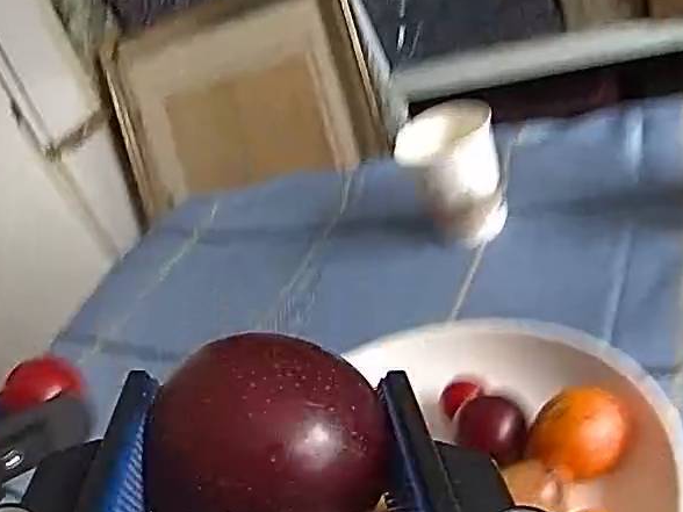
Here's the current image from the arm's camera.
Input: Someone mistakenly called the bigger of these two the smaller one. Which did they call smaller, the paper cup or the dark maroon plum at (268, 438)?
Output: The paper cup
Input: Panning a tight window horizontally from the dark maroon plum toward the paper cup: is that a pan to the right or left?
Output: Right
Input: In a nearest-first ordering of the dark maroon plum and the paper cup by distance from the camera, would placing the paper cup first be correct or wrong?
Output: Wrong
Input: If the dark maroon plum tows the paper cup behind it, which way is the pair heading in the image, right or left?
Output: Left
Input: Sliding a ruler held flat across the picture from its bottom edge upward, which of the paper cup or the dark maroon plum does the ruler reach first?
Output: The dark maroon plum
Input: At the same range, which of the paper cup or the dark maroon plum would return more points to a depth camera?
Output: The paper cup
